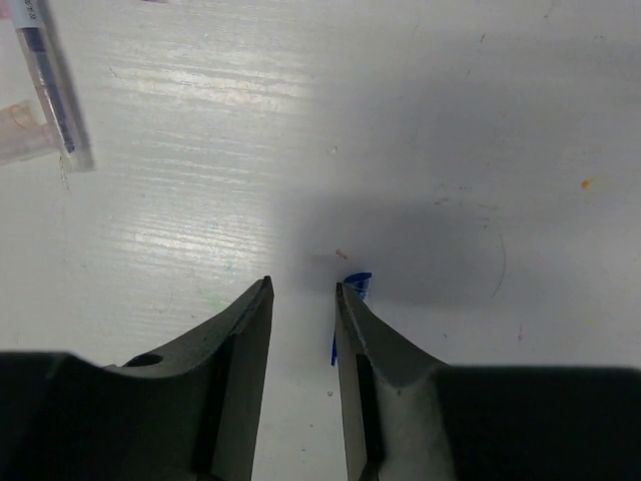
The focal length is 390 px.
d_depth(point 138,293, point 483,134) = 27 mm
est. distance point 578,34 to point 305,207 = 124 mm
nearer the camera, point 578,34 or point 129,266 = point 578,34
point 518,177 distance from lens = 164 mm
